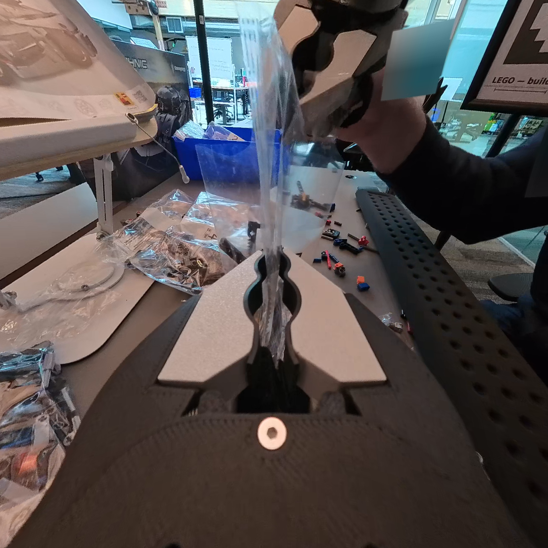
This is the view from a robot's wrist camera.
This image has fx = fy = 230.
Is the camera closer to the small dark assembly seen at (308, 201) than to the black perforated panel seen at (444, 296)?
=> yes
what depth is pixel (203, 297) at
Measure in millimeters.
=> 93 millimeters
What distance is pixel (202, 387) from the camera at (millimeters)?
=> 62 millimeters
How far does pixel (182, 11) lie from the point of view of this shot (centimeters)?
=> 476.1 centimeters
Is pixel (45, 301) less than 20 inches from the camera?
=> yes
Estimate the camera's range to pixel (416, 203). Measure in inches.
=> 13.3 inches
